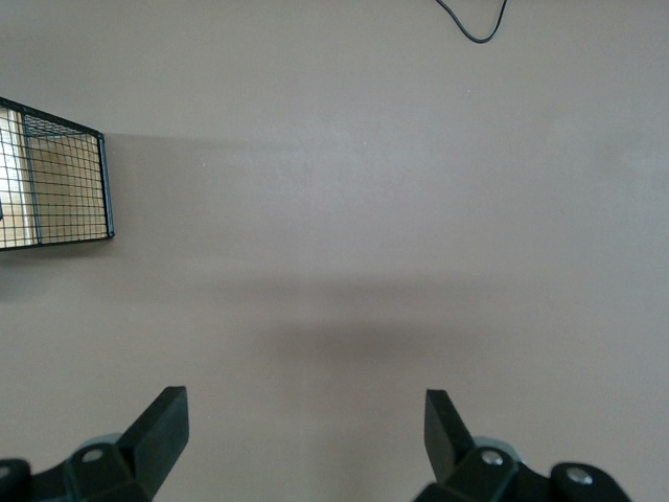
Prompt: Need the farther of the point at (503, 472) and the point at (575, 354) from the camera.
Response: The more distant is the point at (575, 354).

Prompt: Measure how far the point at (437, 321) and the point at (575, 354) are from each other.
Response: Just about 8.5 inches.

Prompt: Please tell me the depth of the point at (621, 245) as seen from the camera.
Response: The point at (621, 245) sits about 23.3 inches away.

